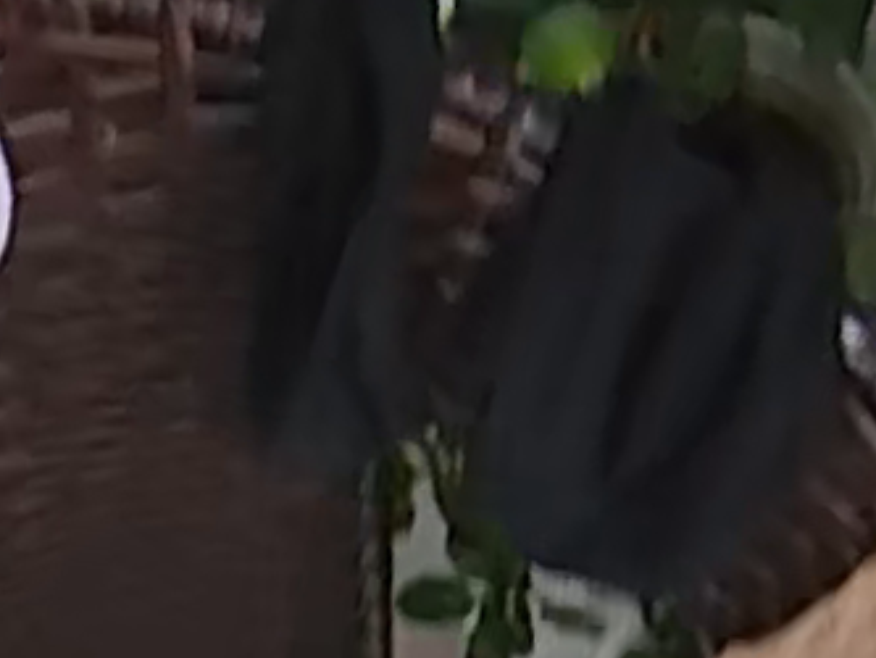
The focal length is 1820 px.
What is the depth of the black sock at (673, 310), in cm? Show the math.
Edge pixels: (646, 84), (646, 602)
Physical span: about 12.0 cm
Apparent span = 602 - 84 = 518 px
Depth = focal length * physical span / apparent span = 1820 * 12.0 / 518 = 42.2 cm
